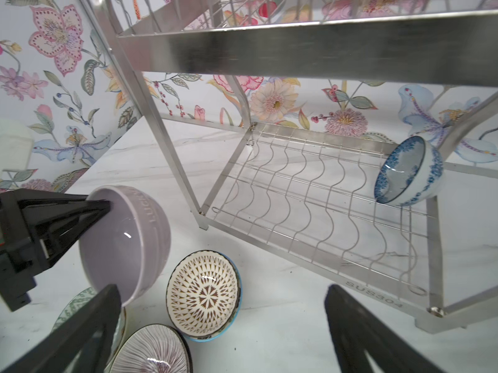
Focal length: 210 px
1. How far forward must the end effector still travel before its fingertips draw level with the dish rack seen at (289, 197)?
approx. 33 centimetres
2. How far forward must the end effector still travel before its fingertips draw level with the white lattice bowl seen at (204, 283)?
approx. 19 centimetres
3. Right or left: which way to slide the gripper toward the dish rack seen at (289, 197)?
right
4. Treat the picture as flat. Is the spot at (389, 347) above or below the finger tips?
below
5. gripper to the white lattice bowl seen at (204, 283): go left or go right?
left
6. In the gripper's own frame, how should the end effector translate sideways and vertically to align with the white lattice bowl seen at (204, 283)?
3 centimetres to the left / 24 centimetres down
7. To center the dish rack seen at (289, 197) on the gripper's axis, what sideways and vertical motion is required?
16 centimetres to the right / 16 centimetres down
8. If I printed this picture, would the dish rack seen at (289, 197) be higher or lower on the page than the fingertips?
higher
